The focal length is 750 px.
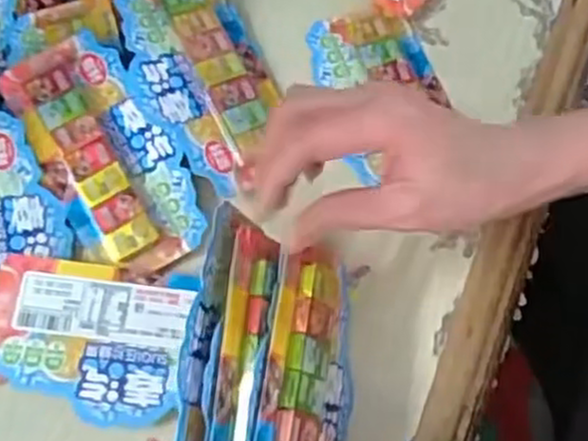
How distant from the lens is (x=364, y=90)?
329 millimetres

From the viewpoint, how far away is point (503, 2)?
1.547 ft

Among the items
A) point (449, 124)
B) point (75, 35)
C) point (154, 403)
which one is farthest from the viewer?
point (75, 35)

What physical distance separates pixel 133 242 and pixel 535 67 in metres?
0.261

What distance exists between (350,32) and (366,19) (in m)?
0.013

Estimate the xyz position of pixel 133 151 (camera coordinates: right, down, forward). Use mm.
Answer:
(-91, -39, 426)

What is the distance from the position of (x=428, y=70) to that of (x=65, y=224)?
23.3 centimetres

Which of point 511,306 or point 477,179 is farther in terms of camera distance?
point 511,306

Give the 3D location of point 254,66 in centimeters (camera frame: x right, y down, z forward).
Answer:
(-2.4, -9.3, 45.2)

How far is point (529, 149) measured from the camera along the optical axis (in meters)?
0.330

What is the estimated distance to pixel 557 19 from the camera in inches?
18.05

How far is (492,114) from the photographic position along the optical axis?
1.465 ft

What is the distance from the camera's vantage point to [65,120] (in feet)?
1.388

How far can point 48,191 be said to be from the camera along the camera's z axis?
0.421m

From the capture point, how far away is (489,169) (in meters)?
0.326

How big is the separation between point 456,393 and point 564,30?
230 mm

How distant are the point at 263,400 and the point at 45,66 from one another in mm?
235

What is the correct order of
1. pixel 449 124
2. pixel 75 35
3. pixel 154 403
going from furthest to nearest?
1. pixel 75 35
2. pixel 154 403
3. pixel 449 124

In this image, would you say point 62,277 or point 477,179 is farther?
point 62,277

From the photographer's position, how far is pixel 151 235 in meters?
0.409

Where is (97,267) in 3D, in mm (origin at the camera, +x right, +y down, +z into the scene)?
(-105, 25, 404)

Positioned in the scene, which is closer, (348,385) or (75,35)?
(348,385)

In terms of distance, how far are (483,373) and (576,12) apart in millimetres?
227
